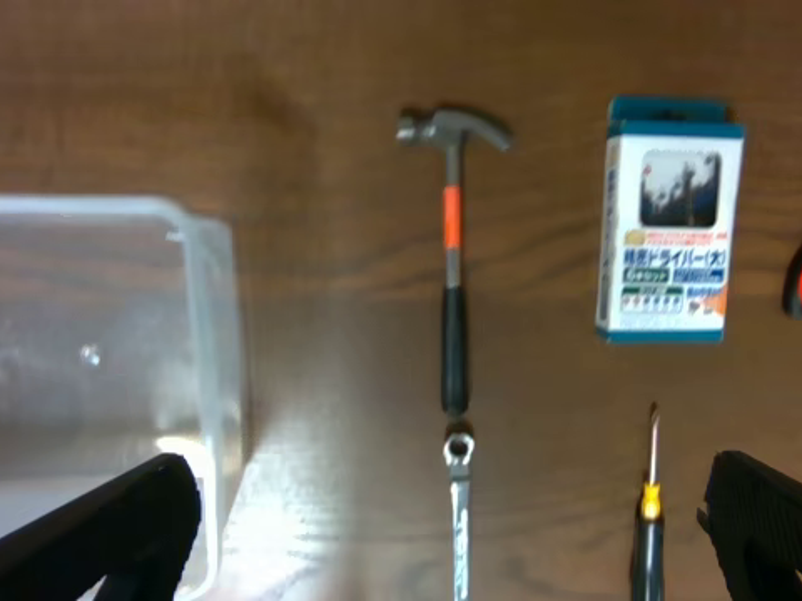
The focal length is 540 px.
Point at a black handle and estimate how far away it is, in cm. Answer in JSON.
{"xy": [455, 319], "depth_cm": 33.3}
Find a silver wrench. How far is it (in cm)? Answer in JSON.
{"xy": [458, 444], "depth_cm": 35.2}
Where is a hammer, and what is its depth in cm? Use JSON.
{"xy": [440, 131], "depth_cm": 31.8}
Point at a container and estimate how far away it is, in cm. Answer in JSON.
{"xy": [76, 348], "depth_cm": 32.1}
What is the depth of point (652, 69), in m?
0.33
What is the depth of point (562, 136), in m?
0.33
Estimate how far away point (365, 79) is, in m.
0.31
